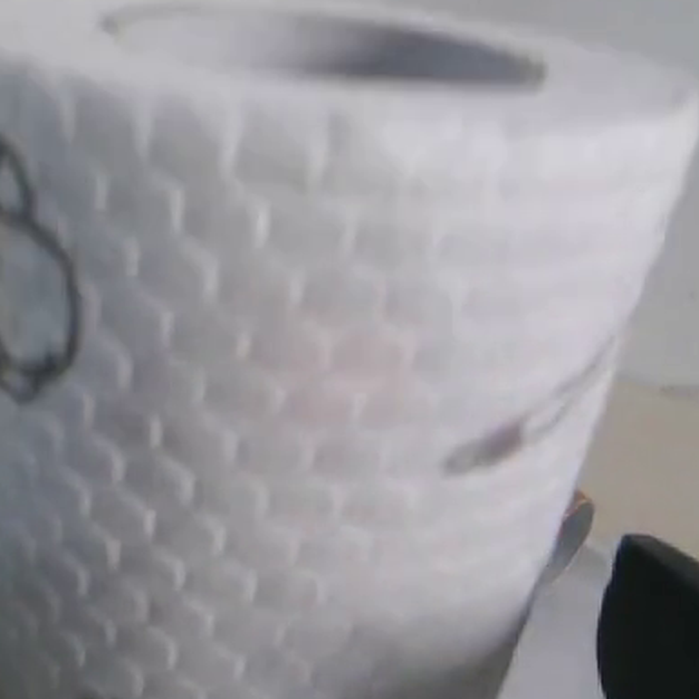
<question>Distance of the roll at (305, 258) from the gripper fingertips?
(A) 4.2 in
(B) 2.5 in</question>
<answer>(B) 2.5 in</answer>
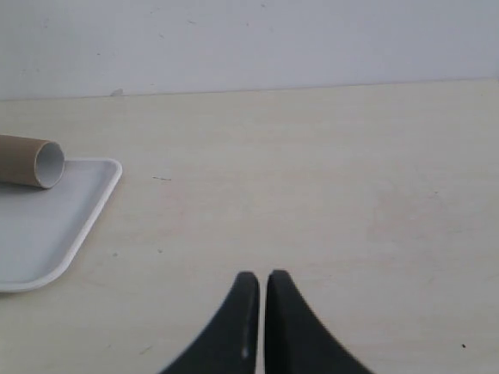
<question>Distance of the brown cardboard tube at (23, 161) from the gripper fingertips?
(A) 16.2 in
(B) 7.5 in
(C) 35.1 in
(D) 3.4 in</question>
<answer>(A) 16.2 in</answer>
